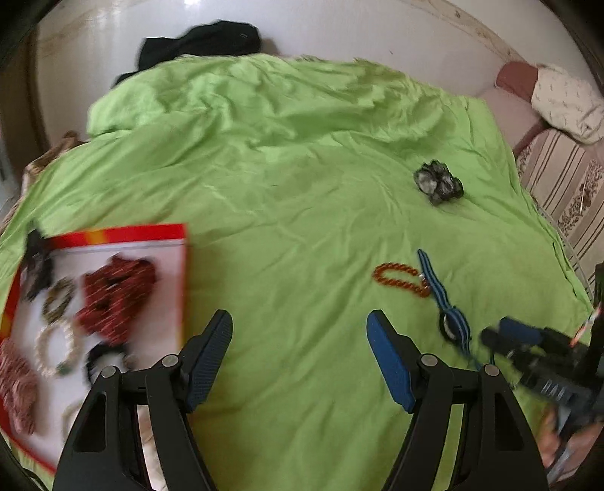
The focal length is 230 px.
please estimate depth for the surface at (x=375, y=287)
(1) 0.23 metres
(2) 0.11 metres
1
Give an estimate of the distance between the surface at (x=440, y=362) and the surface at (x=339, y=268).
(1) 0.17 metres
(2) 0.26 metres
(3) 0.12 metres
1
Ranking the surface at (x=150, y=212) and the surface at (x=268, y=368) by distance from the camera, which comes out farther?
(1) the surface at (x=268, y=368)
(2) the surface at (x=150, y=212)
2
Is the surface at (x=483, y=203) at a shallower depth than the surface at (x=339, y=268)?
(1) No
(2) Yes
1
